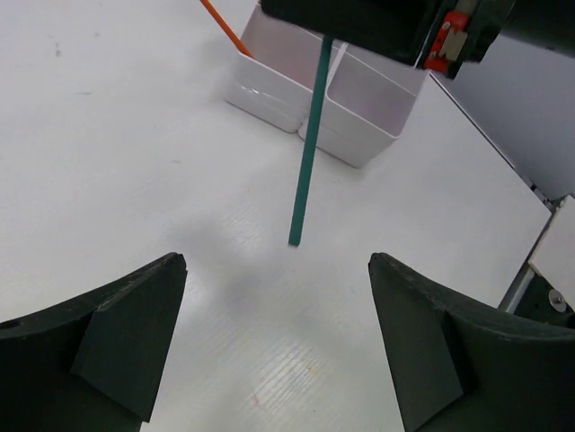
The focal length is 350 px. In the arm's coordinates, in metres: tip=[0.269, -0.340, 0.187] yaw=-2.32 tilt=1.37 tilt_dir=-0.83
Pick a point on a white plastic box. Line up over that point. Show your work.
White plastic box: at (359, 135)
Spot straight below the gripper: (212, 328)
Error right in the picture ≈ 0.127 m
Error up in the picture ≈ 0.195 m
Picture right, in the arm's axes = (cos(yaw), sin(yaw)) = (cos(-2.32), sin(-2.32)) = (-0.681, -0.732)
Picture up, in the arm's axes = (-sin(yaw), cos(yaw)) = (0.732, -0.681)
Move = error right * picture right + error up * picture up = 0.127 * (-0.681, -0.732) + 0.195 * (0.732, -0.681) = (0.056, -0.226) m
Goal = tip + move = (0.269, -0.340) + (0.056, -0.226) = (0.325, -0.566) m
Distance to move = sqrt(0.056^2 + (-0.226)^2) = 0.233 m
Already lined up (within 0.02 m)? 0.233 >= 0.02, so no
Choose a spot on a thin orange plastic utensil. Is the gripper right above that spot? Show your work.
Thin orange plastic utensil: at (225, 27)
Spot straight below the gripper: (212, 328)
Error right in the picture ≈ -0.027 m (as if seen from straight overhead; perspective puts the point's pixel right of the landing spot)
Error up in the picture ≈ 0.240 m
Picture right, in the arm's axes = (cos(yaw), sin(yaw)) = (cos(-2.32), sin(-2.32)) = (-0.681, -0.732)
Picture up, in the arm's axes = (-sin(yaw), cos(yaw)) = (0.732, -0.681)
Move = error right * picture right + error up * picture up = -0.027 * (-0.681, -0.732) + 0.240 * (0.732, -0.681) = (0.194, -0.144) m
Goal = tip + move = (0.269, -0.340) + (0.194, -0.144) = (0.463, -0.484) m
Distance to move = sqrt(0.194^2 + (-0.144)^2) = 0.242 m
Lined up (within 0.02 m)? 0.242 >= 0.02, so no
